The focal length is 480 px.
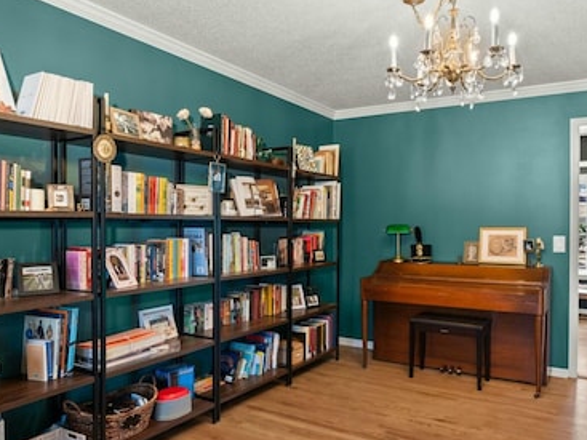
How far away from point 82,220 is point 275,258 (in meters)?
1.62

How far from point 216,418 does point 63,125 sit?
1978 mm

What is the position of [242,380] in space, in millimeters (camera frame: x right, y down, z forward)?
(-368, 1192, 3572)

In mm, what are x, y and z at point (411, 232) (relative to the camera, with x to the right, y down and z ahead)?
(1183, 129, 4648)

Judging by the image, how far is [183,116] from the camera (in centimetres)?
312

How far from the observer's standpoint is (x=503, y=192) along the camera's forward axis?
4214 mm

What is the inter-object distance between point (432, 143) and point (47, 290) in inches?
138

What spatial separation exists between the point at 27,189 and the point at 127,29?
1222 mm

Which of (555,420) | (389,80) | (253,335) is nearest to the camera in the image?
(389,80)

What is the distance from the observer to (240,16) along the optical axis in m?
2.85

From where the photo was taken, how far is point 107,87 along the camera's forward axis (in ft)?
9.59

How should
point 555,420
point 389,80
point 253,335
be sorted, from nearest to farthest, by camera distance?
point 389,80 < point 555,420 < point 253,335

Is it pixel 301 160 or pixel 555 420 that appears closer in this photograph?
pixel 555 420

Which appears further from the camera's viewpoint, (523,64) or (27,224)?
(523,64)

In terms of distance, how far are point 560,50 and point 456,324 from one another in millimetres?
2133

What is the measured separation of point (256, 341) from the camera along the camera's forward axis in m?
3.80

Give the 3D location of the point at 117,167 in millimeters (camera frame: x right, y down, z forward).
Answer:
(-915, -275, 2627)

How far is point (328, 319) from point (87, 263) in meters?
2.51

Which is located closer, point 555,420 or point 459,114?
point 555,420

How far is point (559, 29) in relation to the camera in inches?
111

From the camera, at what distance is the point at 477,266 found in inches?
159

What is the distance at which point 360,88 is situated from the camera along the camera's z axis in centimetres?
424

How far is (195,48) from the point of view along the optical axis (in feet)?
11.2
